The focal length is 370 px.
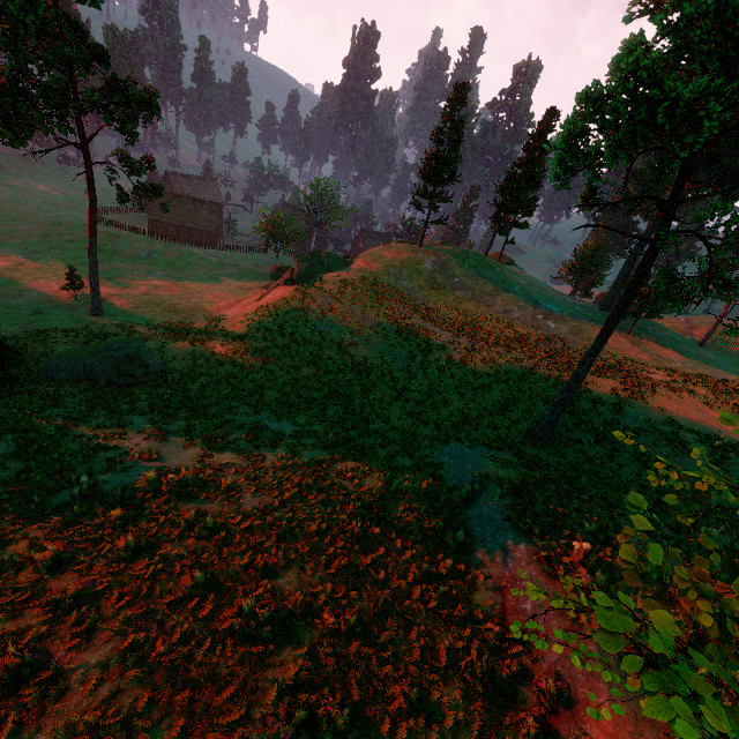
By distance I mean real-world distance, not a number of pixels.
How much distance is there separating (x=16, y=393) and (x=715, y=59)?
32.6m

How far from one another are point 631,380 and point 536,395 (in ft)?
30.2

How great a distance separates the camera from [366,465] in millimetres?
15586

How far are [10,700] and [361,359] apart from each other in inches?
902

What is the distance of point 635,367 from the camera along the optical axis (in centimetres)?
3069

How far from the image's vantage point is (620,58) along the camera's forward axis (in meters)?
12.4

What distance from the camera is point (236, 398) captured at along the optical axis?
73.1 ft

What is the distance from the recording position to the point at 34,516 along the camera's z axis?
33.6 ft

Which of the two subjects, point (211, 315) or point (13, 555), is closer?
point (13, 555)

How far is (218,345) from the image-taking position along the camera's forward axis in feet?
95.1

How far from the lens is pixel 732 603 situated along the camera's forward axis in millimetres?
3143

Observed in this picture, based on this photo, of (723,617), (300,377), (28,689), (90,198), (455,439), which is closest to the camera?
(723,617)

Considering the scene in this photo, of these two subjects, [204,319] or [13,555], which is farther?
[204,319]

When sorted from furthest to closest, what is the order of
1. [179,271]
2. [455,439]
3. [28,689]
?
1. [179,271]
2. [455,439]
3. [28,689]

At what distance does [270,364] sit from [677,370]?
33.0 meters

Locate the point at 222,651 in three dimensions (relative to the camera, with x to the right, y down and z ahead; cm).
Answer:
(-267, 512, 671)

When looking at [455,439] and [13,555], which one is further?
[455,439]

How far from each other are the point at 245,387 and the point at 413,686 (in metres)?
19.9

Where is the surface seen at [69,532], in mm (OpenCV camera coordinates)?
(-7615, 4152, 9391)

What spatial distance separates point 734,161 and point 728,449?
38270mm

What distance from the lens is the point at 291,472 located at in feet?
44.4

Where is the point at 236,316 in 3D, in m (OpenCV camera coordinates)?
(-12.84, -5.06, 35.56)

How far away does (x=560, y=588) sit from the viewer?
29.1 feet
